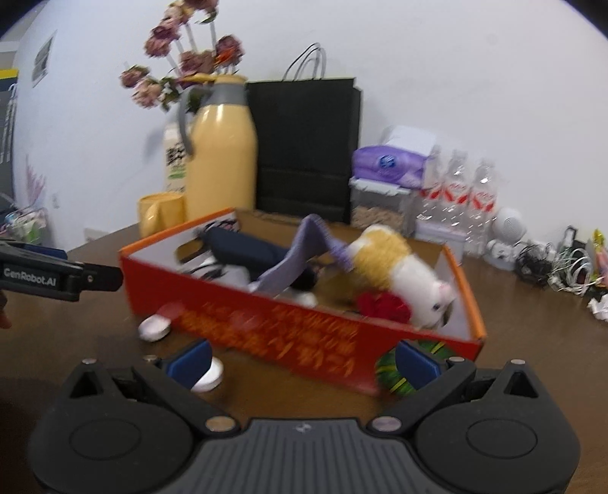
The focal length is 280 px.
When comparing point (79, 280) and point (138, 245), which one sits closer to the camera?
point (79, 280)

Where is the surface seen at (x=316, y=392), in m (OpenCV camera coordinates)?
(0.008, 0.090, 0.203)

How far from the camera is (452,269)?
0.917 feet

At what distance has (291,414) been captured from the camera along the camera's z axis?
181mm

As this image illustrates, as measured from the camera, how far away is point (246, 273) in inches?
10.92

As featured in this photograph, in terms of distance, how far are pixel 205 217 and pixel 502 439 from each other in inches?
15.31

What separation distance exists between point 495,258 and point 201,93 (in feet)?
2.228

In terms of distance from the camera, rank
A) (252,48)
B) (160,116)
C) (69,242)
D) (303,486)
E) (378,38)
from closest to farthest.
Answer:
(303,486)
(378,38)
(252,48)
(160,116)
(69,242)

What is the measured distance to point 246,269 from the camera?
0.282 meters

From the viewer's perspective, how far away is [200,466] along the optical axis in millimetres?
41

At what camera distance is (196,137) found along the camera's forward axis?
424 mm

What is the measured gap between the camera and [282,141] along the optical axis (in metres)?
0.538

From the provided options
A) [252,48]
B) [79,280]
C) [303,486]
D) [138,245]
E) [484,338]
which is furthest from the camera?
[252,48]

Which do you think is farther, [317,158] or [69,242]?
[69,242]

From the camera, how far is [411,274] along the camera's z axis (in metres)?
0.245

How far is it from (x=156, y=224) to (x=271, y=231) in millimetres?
207

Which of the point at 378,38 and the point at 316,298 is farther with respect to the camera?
the point at 378,38

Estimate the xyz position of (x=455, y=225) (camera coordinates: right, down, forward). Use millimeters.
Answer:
(319, -103, 533)

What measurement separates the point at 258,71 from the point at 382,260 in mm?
637

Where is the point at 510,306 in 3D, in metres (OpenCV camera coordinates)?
(0.317, 0.050, 0.352)

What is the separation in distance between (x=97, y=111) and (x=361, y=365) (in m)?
1.321

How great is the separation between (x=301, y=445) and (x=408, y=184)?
479 millimetres

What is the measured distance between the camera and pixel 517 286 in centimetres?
42.9
